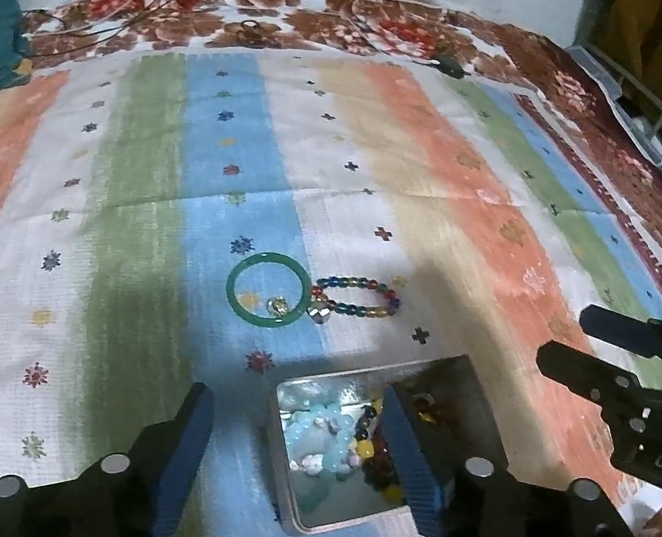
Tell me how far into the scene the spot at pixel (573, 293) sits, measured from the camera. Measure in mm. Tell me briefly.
The spot at pixel (573, 293) is at a depth of 424 mm.

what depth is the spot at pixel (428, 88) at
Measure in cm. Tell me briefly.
The depth of the spot at pixel (428, 88) is 67.4 cm.

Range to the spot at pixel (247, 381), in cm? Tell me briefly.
From where the picture was taken, the spot at pixel (247, 381) is about 27.9 cm away.

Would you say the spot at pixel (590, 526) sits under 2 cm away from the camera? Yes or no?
no

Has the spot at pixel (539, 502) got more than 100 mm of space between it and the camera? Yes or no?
no

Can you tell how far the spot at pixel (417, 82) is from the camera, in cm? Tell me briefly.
The distance between the lens and the spot at pixel (417, 82) is 67.8 cm.

